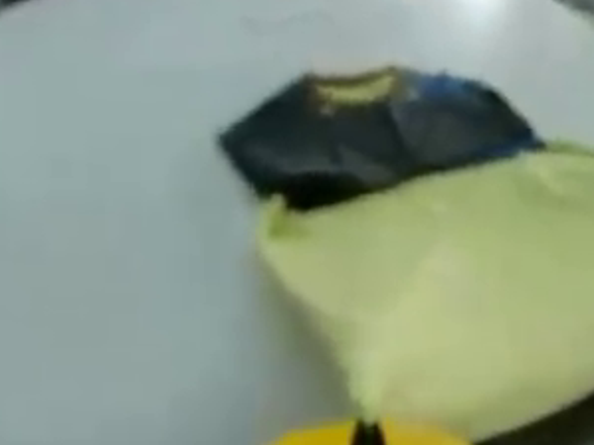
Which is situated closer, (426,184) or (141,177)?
(426,184)

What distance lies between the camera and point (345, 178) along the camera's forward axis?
351mm

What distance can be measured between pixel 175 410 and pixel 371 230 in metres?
0.188

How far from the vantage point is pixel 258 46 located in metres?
0.555

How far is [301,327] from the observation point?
0.291 meters

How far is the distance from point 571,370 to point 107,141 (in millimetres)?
468

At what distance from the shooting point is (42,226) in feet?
1.192

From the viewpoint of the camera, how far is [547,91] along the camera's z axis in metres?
0.488

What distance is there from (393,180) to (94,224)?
10.71 inches

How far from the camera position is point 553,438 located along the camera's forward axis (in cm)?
22.5

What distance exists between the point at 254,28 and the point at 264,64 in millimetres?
117

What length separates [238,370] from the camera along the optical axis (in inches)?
10.79

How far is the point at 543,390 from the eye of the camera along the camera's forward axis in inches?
5.56

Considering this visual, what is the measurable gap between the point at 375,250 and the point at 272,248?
78 millimetres

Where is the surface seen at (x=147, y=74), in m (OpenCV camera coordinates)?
(-0.207, -0.200, 0.523)

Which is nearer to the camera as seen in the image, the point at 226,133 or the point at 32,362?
the point at 32,362

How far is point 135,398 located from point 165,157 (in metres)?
0.241

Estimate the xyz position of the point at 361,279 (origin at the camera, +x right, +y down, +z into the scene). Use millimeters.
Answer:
(41, 37, 268)

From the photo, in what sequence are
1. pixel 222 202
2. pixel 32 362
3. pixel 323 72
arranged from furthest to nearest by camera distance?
pixel 323 72
pixel 222 202
pixel 32 362

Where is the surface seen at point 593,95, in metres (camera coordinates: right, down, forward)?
(0.429, -0.198, 0.491)

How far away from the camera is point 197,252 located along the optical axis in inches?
13.31

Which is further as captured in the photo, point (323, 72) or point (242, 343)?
point (323, 72)

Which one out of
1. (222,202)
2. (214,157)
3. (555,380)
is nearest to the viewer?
(555,380)
